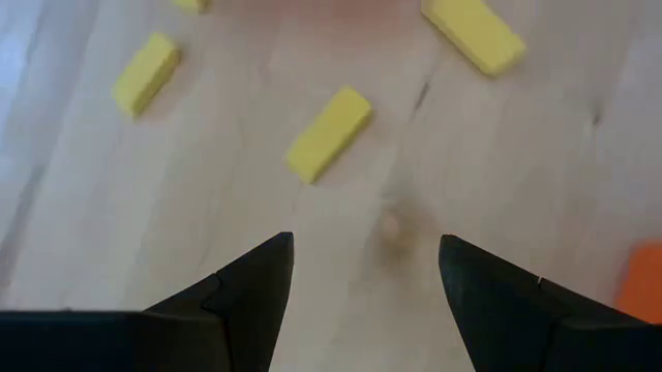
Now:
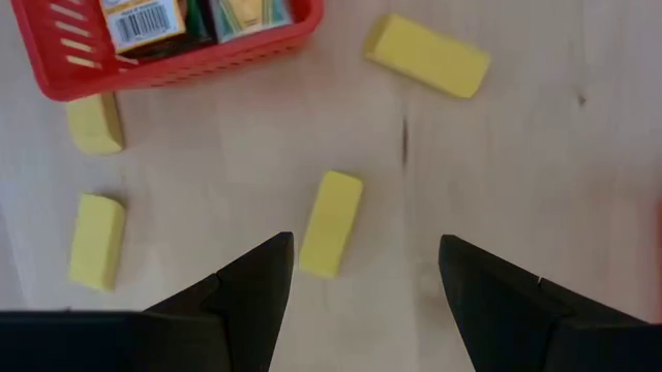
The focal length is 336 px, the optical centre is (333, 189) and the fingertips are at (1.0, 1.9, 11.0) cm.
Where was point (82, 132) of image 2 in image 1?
out of view
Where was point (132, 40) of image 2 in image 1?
out of view
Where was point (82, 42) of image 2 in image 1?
out of view
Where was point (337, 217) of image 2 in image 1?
[334, 128]
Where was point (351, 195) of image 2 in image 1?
[356, 113]
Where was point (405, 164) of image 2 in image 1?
[417, 111]
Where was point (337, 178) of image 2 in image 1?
[351, 94]
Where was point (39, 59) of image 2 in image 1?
out of view
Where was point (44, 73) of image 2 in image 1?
out of view
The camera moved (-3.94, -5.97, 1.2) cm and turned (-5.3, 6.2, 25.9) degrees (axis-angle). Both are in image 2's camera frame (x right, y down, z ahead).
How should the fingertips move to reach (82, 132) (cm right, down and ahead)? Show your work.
Same point in image 1: out of view, so can't triangulate
Depth ≈ 18.2 cm
Right of the camera ≈ -13.8 cm
Down from the camera ≈ -3.1 cm
Offset = (right, down, depth) − fingertips = (-13.8, -3.1, 18.2) − (1.0, 1.9, 11.0) = (-14.8, -5.0, 7.2) cm
Between the fingers? no
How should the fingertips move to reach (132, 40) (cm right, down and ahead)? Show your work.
Same point in image 1: out of view, so can't triangulate
Depth ≈ 15.9 cm
Right of the camera ≈ -9.6 cm
Down from the camera ≈ -7.2 cm
Offset = (right, down, depth) − fingertips = (-9.6, -7.2, 15.9) − (1.0, 1.9, 11.0) = (-10.6, -9.1, 4.9) cm
Between the fingers? no
